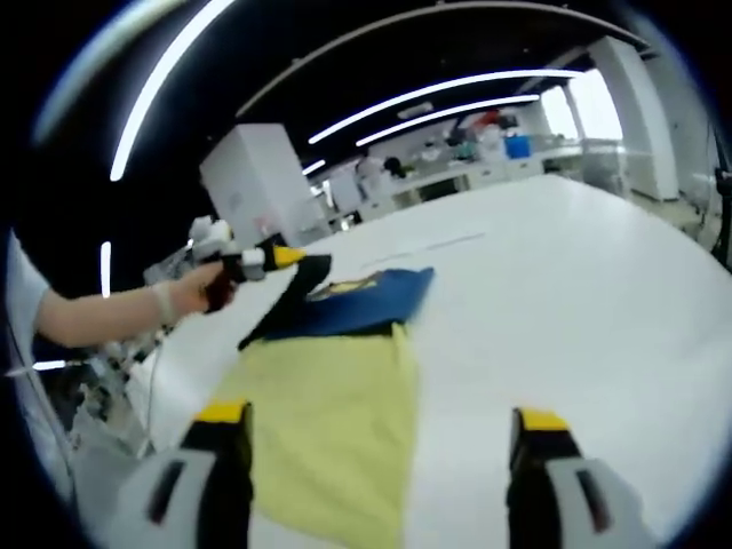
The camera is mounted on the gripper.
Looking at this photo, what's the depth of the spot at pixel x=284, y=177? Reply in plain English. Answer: Close to 278.6 cm.
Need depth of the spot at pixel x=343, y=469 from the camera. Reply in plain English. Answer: Depth: 15.5 cm.
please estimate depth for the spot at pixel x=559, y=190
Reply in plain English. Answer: Approximately 53.4 cm.
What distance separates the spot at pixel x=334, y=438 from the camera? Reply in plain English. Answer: Looks like 18.8 cm.
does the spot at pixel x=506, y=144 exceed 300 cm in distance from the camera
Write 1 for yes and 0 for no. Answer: 0
